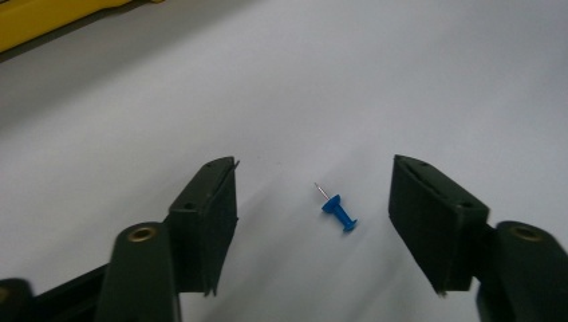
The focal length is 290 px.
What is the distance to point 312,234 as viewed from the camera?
0.368 feet

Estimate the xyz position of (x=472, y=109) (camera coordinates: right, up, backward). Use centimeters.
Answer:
(9.4, 2.5, -14.3)

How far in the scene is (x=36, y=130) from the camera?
137 millimetres

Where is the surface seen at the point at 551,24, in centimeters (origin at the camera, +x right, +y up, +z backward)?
(16.2, 8.2, -17.5)

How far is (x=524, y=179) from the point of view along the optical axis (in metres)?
0.123

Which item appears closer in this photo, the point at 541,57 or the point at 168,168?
the point at 168,168

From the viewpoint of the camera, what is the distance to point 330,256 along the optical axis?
10.8 centimetres

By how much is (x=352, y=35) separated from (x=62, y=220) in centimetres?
17.3

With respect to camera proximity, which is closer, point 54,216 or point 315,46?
point 54,216

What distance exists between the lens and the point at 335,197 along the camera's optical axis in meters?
0.115

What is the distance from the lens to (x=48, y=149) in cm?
13.2

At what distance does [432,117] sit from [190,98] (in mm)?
120

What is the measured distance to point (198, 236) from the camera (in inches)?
2.59

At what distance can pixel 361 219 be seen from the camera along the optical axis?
0.378ft

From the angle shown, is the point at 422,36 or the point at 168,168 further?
the point at 422,36

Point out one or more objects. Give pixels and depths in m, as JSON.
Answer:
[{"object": "small blue pushpin", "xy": [338, 209], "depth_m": 0.115}]

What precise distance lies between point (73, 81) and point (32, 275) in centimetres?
9.9

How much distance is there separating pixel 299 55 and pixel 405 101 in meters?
0.063
